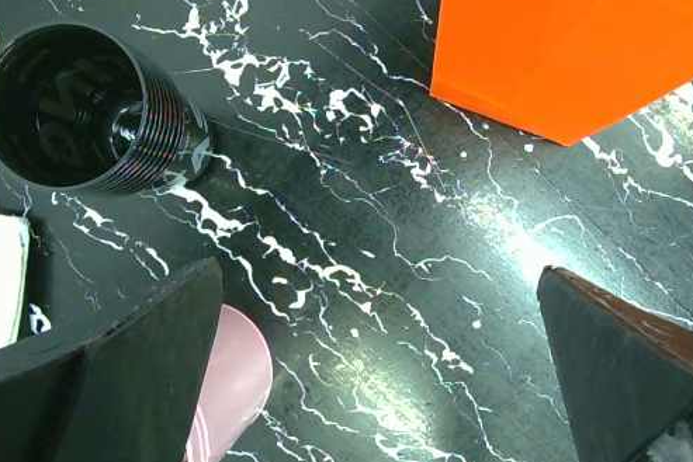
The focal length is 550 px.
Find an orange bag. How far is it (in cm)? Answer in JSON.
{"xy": [577, 18], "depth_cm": 20.3}
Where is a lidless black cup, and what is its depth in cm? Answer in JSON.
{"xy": [83, 117], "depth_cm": 34.8}
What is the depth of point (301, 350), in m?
0.410
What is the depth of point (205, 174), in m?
0.417
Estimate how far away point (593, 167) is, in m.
0.407
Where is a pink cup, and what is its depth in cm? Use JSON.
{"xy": [236, 385], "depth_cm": 33.7}
